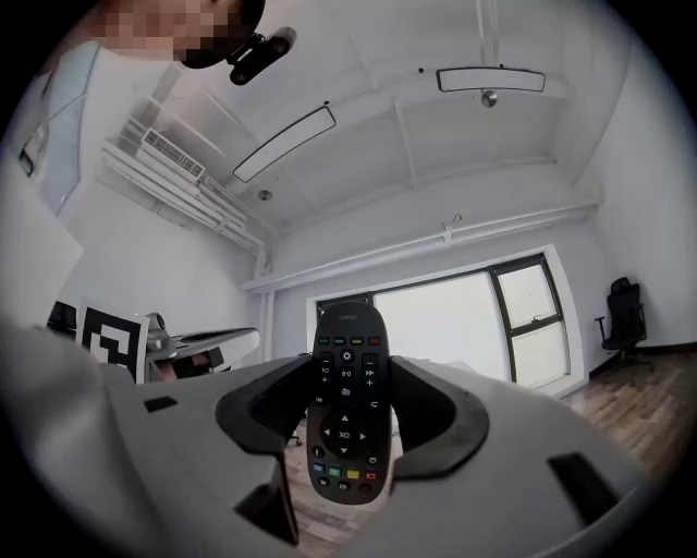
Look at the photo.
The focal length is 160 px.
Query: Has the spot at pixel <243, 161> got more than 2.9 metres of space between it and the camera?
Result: No.
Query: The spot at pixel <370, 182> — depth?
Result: 2.3 metres.
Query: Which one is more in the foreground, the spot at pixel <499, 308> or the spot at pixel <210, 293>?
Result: The spot at pixel <499, 308>.
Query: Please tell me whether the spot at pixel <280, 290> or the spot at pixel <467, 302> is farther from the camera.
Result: The spot at pixel <280, 290>.
